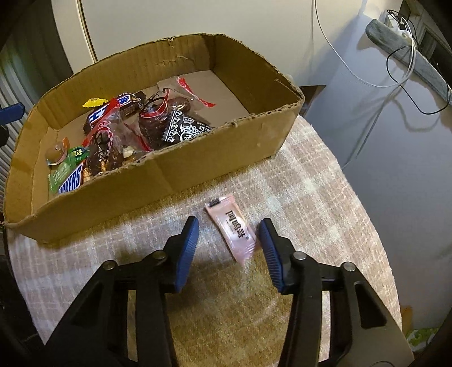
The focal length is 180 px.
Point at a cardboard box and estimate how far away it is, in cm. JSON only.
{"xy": [198, 166], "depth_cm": 10.3}
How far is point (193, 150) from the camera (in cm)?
8.5
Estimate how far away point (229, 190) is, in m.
0.135
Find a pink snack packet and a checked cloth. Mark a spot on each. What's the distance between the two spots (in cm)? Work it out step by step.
Pink snack packet: pixel (232, 228), depth ≈ 12.0 cm
Checked cloth: pixel (308, 192), depth ≈ 13.9 cm
Difference in the image plane ≈ 7.0 cm
Depth difference = 13.9 - 12.0 = 1.9 cm
Total distance = √(difference in the image plane² + depth difference²) = √(7.0² + 1.9²) = 7.3 cm
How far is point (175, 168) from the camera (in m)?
0.093
